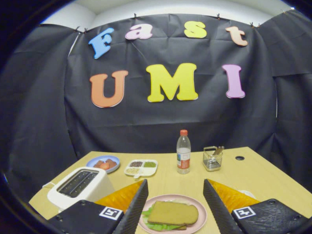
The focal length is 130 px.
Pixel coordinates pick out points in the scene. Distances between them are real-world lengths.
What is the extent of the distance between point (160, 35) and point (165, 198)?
1187mm

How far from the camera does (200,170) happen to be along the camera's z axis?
1.759ft

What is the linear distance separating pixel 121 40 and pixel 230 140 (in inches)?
53.00

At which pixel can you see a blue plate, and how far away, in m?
[103, 163], 0.613 m

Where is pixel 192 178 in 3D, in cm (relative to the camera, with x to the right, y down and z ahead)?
(15.2, 30.8, 47.5)

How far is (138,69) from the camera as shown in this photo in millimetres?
891

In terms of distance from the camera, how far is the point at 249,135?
31.90 inches

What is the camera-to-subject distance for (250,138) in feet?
2.655

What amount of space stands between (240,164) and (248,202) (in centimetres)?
63.3

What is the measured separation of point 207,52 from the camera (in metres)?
0.807

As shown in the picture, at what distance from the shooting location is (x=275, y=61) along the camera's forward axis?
22.81 inches

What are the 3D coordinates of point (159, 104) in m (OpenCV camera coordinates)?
(0.023, -0.104, 0.902)

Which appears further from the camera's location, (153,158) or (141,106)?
(141,106)

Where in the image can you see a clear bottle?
(183, 151)

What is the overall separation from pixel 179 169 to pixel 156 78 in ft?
2.311

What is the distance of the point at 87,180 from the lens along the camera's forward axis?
0.264 m

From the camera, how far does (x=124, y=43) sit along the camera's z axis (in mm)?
873

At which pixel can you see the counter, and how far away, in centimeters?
(262,178), 33.7 centimeters

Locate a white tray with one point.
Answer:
(141,168)

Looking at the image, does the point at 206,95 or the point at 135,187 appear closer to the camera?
the point at 135,187

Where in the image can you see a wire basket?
[213, 158]

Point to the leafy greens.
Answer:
(160, 226)

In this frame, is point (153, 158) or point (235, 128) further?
point (235, 128)
